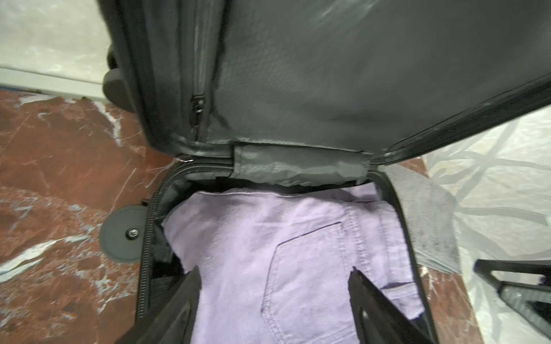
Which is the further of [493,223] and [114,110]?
[493,223]

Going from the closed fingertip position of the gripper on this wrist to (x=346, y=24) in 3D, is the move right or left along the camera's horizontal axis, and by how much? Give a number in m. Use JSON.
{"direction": "right", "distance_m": 0.043}

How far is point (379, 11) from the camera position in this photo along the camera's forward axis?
0.359 ft

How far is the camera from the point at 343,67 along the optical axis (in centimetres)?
14.3

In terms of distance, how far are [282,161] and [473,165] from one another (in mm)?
689

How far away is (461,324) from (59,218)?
0.822m

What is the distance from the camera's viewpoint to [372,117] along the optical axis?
218 millimetres

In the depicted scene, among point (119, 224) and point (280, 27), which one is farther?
point (119, 224)

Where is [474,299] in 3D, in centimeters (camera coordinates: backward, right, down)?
(-57.7, 59.7, 36.0)

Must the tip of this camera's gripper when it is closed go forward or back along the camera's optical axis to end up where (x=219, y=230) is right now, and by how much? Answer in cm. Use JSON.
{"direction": "forward", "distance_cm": 10.0}

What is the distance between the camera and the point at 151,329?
61 mm

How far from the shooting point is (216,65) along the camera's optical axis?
13.0 cm

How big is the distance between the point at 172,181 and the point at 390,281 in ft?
1.077

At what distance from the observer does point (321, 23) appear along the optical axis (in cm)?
11.1

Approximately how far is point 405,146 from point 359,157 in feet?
0.261

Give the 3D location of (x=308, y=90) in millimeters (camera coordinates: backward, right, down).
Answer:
(-162, 28, -63)

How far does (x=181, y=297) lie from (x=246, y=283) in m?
0.162

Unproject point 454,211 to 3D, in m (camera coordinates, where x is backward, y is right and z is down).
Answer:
(-0.622, 0.581, 0.120)

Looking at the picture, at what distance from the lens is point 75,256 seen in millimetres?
214

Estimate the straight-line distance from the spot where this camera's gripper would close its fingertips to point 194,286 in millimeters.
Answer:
37

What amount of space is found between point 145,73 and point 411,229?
557 millimetres

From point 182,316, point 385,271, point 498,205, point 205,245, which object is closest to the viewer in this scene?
point 182,316

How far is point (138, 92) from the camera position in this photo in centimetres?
11.9

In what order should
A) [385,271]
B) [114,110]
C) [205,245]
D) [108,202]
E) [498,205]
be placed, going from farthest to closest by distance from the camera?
[498,205], [385,271], [114,110], [108,202], [205,245]

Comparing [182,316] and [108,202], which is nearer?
[182,316]

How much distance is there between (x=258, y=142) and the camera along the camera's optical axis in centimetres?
23.4

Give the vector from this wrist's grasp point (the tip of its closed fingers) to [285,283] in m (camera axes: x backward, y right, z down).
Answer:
(-0.148, 0.015, 0.081)
